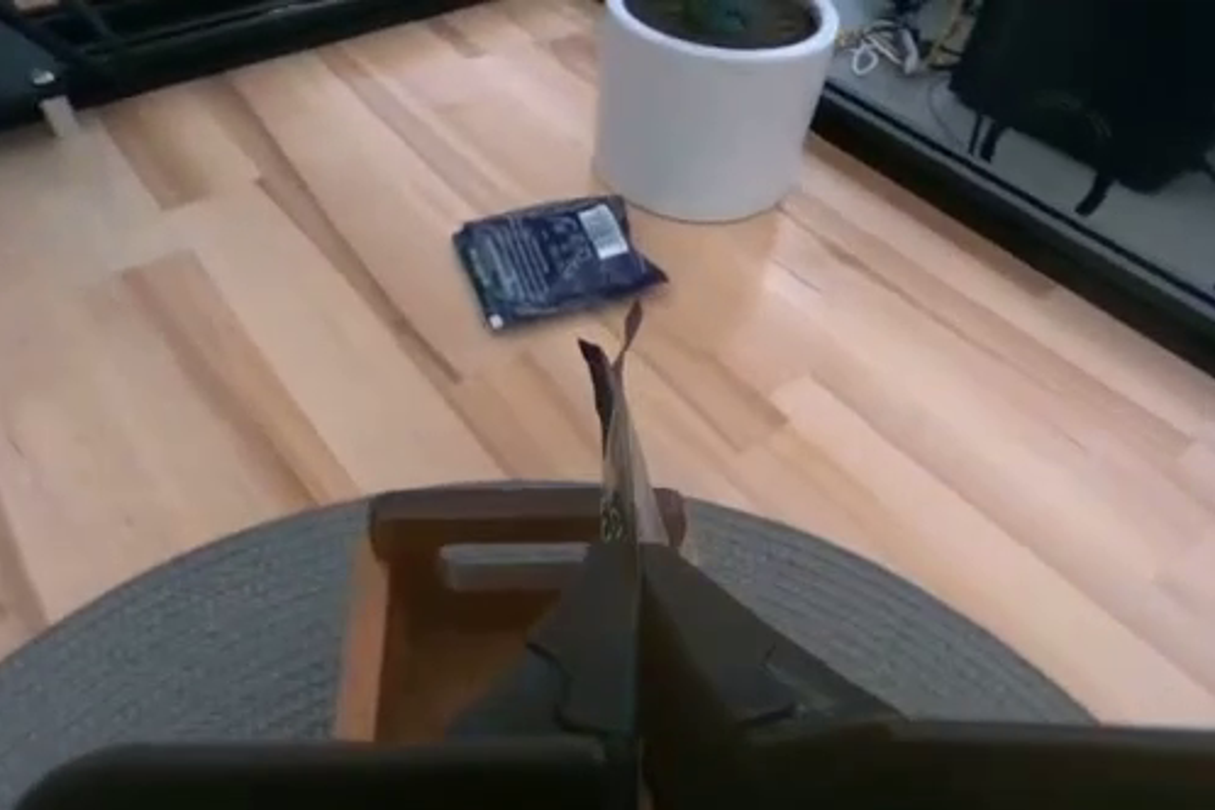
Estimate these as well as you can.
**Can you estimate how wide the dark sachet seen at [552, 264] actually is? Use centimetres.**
6.3 cm

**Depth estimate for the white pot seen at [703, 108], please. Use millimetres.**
310 mm

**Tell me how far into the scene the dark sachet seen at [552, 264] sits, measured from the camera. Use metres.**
0.314 m

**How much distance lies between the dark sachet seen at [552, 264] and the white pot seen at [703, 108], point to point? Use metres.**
0.085 m

